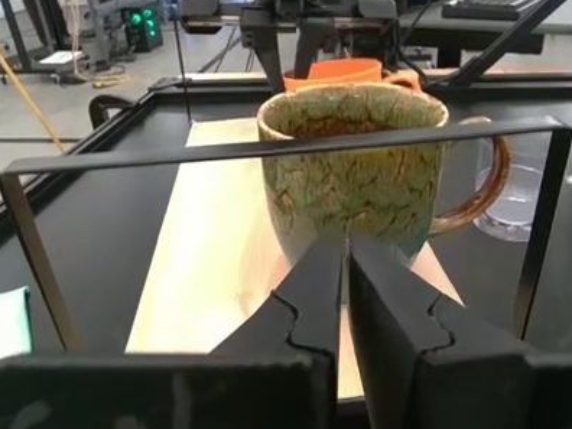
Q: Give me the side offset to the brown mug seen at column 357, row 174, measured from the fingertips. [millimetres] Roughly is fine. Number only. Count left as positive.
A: -16
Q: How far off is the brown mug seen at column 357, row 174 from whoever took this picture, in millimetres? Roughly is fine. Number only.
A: 214
